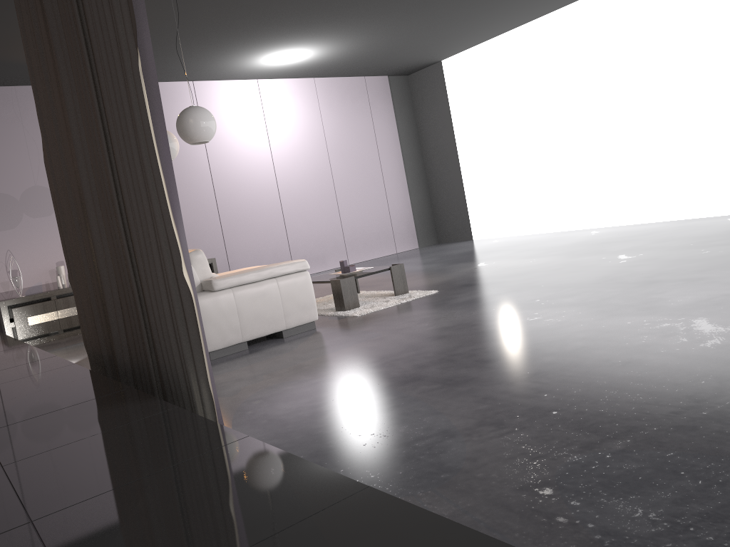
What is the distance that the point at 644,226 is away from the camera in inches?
304

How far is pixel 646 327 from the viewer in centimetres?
307

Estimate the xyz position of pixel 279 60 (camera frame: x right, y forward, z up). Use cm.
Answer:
(-114, 847, 245)

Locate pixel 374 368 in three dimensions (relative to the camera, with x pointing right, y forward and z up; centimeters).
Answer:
(5, 324, -65)

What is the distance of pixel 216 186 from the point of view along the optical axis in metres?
8.83

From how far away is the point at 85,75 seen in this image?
2722 mm

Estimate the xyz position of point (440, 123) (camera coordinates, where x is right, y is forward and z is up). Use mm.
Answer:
(1279, 10636, 2002)

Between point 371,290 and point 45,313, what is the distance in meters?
3.73

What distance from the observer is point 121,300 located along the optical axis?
2.90 m

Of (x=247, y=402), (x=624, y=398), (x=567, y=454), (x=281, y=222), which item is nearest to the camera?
(x=567, y=454)

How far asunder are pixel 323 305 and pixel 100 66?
3632mm

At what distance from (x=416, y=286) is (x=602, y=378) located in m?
3.64

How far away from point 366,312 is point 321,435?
8.65ft

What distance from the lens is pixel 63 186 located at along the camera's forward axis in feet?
11.2

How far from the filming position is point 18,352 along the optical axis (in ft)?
13.6

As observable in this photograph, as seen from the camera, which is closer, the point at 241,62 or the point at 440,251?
the point at 241,62

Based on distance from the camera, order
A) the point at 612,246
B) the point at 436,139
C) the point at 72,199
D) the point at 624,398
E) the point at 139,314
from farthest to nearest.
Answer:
the point at 436,139, the point at 612,246, the point at 72,199, the point at 139,314, the point at 624,398

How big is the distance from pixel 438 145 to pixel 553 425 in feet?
29.6

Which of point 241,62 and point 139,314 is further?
point 241,62

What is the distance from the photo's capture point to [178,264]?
2194 mm

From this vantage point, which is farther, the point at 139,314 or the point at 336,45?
the point at 336,45

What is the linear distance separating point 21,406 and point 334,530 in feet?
6.32

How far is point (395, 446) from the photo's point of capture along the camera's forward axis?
2.14 m
